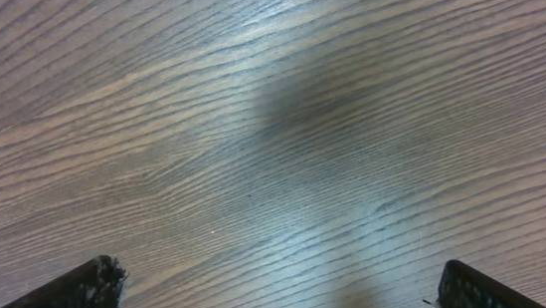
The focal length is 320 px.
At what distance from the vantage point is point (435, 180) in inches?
9.86

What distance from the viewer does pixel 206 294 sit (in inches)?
11.97

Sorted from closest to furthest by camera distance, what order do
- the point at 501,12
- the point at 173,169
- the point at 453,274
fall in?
the point at 453,274 → the point at 501,12 → the point at 173,169

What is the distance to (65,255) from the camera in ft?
0.987

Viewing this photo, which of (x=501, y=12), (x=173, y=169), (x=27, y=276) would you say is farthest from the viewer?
(x=27, y=276)

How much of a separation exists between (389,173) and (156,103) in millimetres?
188

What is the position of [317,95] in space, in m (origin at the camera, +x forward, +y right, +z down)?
(0.236, 0.033, -0.043)

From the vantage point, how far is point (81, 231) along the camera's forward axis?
0.291m

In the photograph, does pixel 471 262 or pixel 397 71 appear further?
pixel 471 262

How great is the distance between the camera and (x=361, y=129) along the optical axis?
24.2 centimetres

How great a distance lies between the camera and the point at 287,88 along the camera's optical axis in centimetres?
23.7

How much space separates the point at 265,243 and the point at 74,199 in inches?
6.63

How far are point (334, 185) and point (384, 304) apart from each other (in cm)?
13.1

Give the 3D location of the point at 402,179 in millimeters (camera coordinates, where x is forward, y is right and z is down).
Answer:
(252, 103, 21)

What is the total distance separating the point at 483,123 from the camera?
0.233 m

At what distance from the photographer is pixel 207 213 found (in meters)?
0.275

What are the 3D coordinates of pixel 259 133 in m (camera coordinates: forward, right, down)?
(0.249, -0.010, -0.016)

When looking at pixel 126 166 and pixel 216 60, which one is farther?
pixel 126 166

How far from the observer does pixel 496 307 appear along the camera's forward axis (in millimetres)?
69

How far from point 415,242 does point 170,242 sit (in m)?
0.213

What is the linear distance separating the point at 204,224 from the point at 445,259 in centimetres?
21.1

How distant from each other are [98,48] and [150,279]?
20.5cm

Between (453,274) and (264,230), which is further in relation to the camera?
(264,230)
